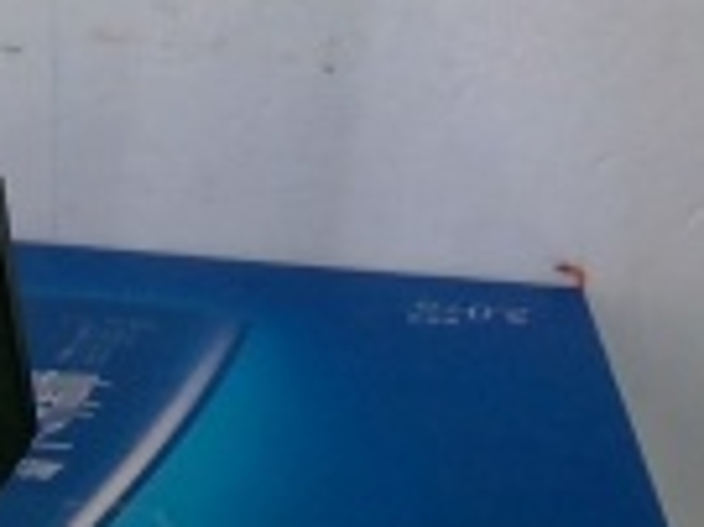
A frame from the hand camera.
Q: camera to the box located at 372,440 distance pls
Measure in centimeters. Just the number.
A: 23.3
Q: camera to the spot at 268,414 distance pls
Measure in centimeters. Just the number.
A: 24.1
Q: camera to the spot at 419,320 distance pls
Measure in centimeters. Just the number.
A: 29.8
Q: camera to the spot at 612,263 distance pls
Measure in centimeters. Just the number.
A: 32.9
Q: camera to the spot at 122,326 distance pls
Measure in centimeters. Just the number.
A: 28.2
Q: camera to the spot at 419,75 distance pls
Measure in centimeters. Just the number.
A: 31.6
